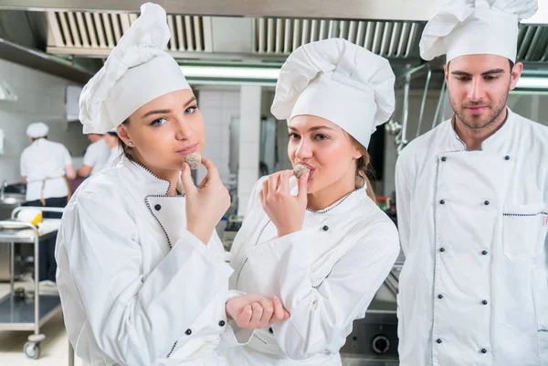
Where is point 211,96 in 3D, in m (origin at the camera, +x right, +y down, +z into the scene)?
(-0.94, -1.30, 7.54)

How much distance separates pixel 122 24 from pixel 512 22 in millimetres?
1771

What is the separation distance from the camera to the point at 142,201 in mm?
1221

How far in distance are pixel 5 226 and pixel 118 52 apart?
11.7 ft

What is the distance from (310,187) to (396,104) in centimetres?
254

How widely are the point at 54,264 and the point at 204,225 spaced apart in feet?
15.0

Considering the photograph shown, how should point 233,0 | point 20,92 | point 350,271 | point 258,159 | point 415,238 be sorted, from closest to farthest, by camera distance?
point 350,271, point 233,0, point 415,238, point 258,159, point 20,92

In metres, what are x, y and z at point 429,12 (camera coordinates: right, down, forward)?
(0.50, -0.55, 1.62)

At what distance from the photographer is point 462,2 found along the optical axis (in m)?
1.68

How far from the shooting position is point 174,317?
3.46 ft

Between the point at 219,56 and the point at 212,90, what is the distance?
501 cm

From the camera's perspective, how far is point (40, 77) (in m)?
7.47

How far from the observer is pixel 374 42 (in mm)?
2537

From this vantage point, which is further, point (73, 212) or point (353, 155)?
point (353, 155)

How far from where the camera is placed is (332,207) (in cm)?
147

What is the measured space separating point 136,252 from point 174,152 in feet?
0.82

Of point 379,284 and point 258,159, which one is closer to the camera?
point 379,284

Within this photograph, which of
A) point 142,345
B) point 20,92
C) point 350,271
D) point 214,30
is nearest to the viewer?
point 142,345

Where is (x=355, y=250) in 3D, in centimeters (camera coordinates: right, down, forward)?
(22, 18, 137)

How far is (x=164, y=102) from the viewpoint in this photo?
120cm

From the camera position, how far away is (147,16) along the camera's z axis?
114 centimetres

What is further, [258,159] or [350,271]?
[258,159]

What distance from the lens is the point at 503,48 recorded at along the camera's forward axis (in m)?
1.74
